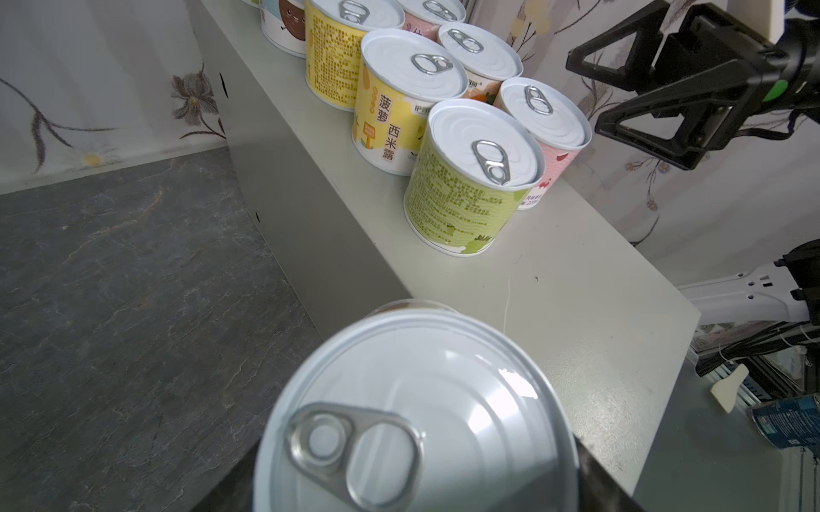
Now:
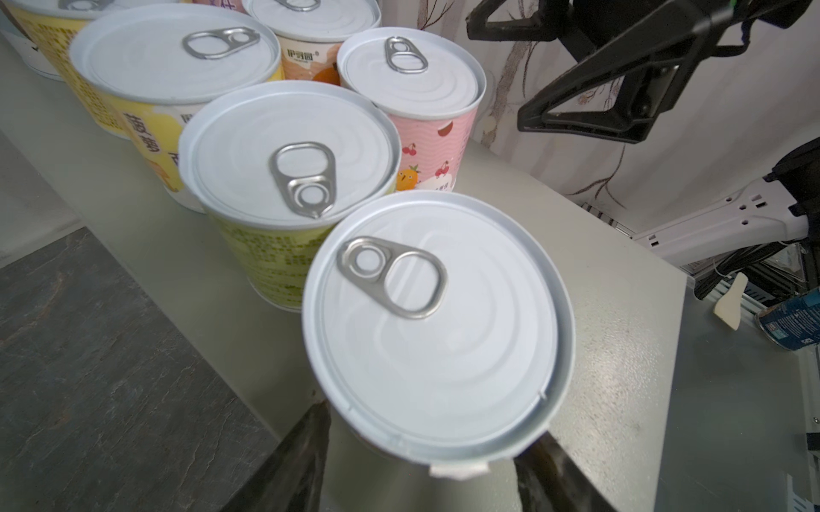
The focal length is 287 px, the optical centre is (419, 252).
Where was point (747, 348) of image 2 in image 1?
[736, 434]
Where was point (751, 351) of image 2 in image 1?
[738, 438]
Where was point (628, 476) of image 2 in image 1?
[639, 414]
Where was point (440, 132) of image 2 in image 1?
[557, 157]
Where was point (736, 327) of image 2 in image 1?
[729, 410]
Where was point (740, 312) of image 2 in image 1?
[736, 398]
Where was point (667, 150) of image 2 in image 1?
[697, 232]
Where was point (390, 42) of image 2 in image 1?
[528, 89]
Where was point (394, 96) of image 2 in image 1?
[535, 127]
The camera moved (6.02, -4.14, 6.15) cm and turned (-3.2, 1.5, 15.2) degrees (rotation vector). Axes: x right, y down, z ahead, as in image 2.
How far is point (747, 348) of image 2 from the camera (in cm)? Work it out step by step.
In image 1: (736, 434)
Lens distortion: small, but non-square pixels can throw off triangulation
Depth: about 58.6 cm
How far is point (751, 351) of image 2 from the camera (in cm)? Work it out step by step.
In image 1: (738, 438)
Lens distortion: small, but non-square pixels can throw off triangulation
Depth: about 58.5 cm
